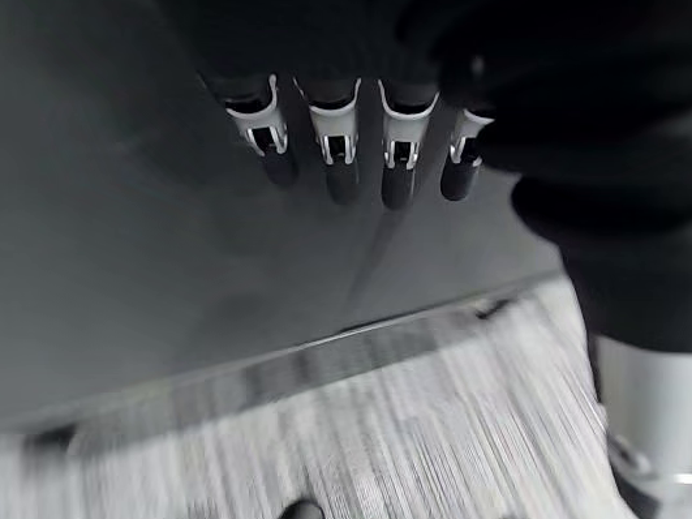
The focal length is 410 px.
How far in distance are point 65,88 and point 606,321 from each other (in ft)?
0.61

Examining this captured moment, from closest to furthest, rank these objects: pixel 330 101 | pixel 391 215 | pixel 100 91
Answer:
pixel 330 101 < pixel 100 91 < pixel 391 215

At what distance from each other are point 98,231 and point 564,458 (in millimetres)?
714

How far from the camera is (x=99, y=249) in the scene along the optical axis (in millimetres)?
218

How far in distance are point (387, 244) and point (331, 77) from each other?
18.1 cm

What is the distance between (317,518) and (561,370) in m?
0.47

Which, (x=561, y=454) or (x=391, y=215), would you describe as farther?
(x=561, y=454)

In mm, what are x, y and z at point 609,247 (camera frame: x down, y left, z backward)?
(-2, -43, -64)

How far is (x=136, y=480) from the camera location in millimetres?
557

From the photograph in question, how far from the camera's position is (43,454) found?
0.56 metres

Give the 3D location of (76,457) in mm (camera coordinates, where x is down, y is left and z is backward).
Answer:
(259, 349, -564)

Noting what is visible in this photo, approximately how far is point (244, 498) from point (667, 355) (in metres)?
0.61

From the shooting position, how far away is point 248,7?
6.8cm

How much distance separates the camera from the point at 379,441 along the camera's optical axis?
0.61 metres

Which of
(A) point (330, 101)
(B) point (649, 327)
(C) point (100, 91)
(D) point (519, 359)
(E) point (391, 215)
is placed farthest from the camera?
(D) point (519, 359)

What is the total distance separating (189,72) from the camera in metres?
0.16

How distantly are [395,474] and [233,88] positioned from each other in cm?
61.4

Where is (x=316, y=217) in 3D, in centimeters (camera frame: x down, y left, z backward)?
(-2.3, 1.6, -22.7)

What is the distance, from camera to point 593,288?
0.238 feet

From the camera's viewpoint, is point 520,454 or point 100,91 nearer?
point 100,91

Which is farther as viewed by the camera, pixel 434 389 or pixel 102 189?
pixel 434 389

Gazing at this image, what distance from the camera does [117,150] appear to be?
0.18 meters

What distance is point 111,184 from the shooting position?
0.19m
